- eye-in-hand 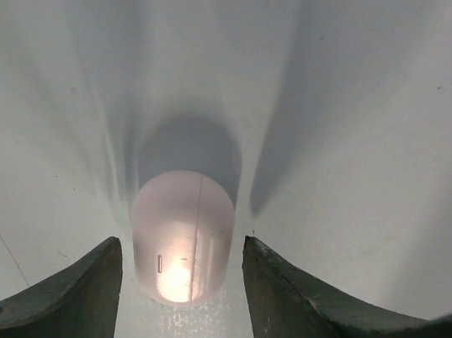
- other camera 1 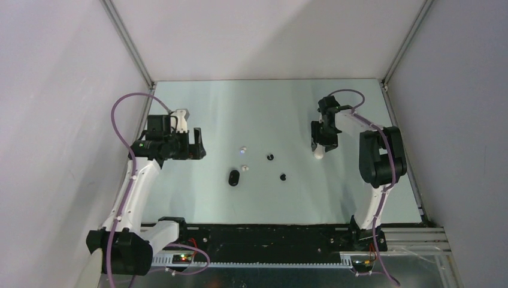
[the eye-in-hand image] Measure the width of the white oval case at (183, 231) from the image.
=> 1.3 inches.
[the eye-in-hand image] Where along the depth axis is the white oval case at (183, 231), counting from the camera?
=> 4.4 inches.
